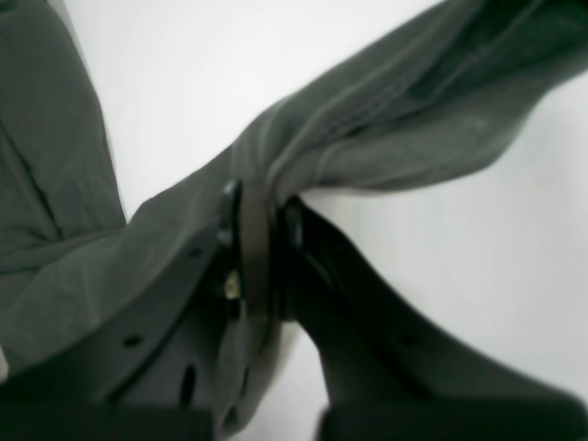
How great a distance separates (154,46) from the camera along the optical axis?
220 mm

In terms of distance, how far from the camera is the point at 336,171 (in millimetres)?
133

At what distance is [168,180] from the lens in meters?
0.212

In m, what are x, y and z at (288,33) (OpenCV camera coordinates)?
(-0.003, -0.091, 0.163)

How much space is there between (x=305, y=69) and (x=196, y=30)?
8.8 centimetres

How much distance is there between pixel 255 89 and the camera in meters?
0.172

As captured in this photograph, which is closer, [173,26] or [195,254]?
[195,254]

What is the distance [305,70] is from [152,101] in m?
0.121

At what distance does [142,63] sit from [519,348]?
263 millimetres

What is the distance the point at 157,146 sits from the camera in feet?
0.721

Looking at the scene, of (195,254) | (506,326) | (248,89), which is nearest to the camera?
(195,254)

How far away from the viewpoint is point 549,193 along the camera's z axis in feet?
0.370

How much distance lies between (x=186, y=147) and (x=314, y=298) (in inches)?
6.15

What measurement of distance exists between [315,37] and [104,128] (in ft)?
0.639

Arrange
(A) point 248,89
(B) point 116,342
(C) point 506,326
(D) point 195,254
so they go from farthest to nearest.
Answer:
1. (A) point 248,89
2. (C) point 506,326
3. (D) point 195,254
4. (B) point 116,342

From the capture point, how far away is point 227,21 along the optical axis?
0.183 m

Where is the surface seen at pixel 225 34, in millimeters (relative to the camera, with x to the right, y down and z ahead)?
(-38, -103, 184)

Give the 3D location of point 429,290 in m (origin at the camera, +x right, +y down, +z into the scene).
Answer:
(0.052, 0.027, 0.133)

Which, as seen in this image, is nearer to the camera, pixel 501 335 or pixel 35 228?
pixel 501 335

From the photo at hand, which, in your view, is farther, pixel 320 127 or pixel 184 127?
pixel 184 127

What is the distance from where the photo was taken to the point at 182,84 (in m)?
0.205

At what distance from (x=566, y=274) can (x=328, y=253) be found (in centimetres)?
8.3

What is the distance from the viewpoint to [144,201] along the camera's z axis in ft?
0.740
